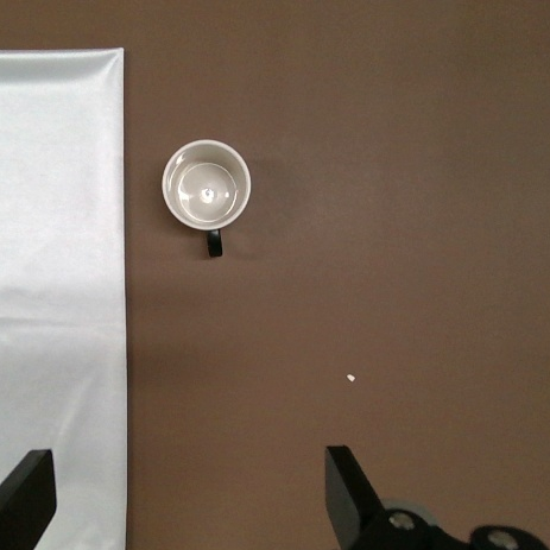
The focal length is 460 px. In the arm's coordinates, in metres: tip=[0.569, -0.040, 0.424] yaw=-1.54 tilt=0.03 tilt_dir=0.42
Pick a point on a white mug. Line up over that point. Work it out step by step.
White mug: at (207, 175)
Spot straight below the gripper: (213, 303)
Offset right in the picture ≈ -0.005 m
Offset up in the picture ≈ 0.160 m
Picture right, in the arm's axes = (cos(yaw), sin(yaw)) = (cos(-1.54), sin(-1.54)) = (0.031, -1.000)
Picture up, in the arm's axes = (-sin(yaw), cos(yaw)) = (1.000, 0.031)
Move = offset right × picture right + offset up × picture up = -0.005 × (0.031, -1.000) + 0.160 × (1.000, 0.031) = (0.160, 0.010) m
New position = tip + move = (0.569, -0.040) + (0.160, 0.010) = (0.729, -0.030) m
Distance to move = √(0.160² + 0.010²) = 0.160 m
Lined up before moving (within 0.02 m)? 0.160 ≥ 0.02, so no
